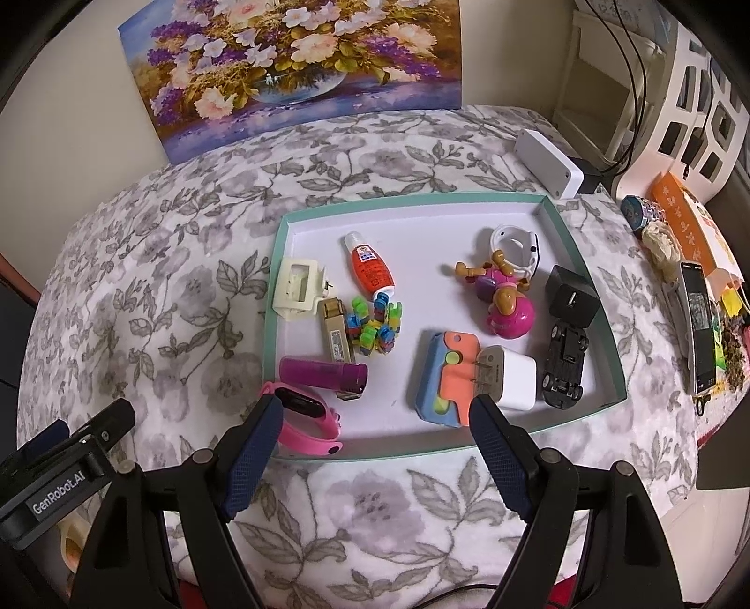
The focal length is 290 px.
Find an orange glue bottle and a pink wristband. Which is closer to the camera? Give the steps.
Orange glue bottle: at (371, 267), depth: about 24.0 cm
Pink wristband: at (305, 417), depth: about 21.4 cm
Comparison: 21.4 < 24.0
Closer: pink wristband
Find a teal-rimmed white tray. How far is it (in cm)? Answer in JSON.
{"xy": [413, 199], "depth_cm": 26.8}
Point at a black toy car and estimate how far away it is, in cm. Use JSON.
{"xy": [565, 361], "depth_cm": 18.7}
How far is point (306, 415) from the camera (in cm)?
20.7
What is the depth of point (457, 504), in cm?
17.6
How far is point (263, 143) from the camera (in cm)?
39.6
